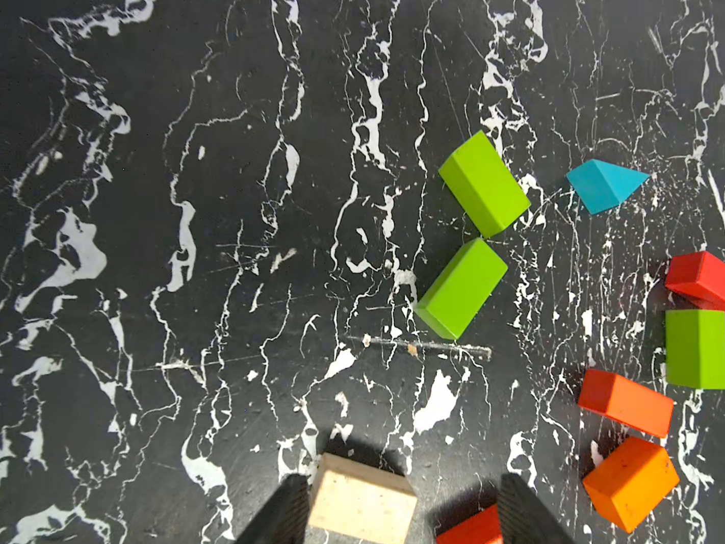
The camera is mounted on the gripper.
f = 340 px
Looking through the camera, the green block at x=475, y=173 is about 9 inches away.
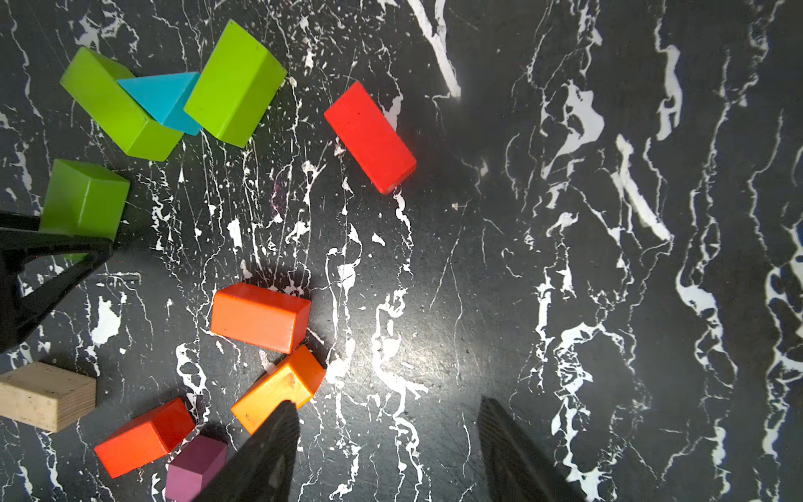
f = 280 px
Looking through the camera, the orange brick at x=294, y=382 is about 8 inches away.
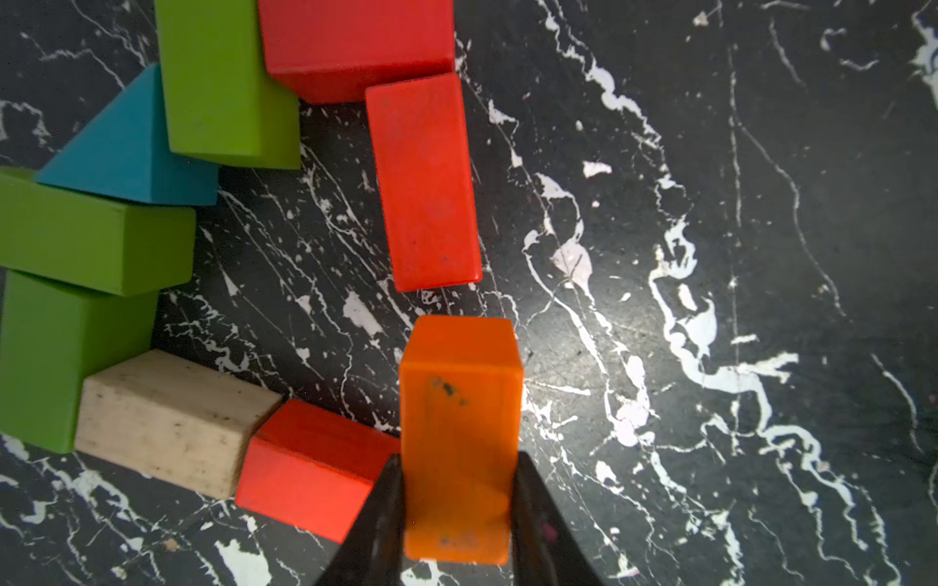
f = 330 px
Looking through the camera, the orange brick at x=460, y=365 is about 3 inches away.
